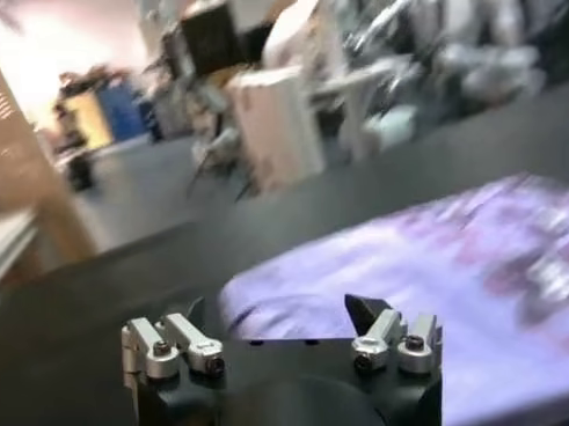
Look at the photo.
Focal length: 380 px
I'm trying to tell which is farther from the camera, the point located at (494, 261) or the point at (471, 375).

point located at (494, 261)

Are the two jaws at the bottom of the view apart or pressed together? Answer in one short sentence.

The two jaws are apart.

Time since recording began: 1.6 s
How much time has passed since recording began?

1.6 seconds

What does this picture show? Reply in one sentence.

A blurry, tilted view from above a gripper shows a pale purple cloth with pinkish patches lying on a dark surface, with a cluttered room behind it.

Give me the direct distance from the point at (471, 375) to the point located at (494, 261). Report lengths in metres. Number only.

0.08

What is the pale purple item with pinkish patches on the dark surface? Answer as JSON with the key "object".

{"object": "cloth"}

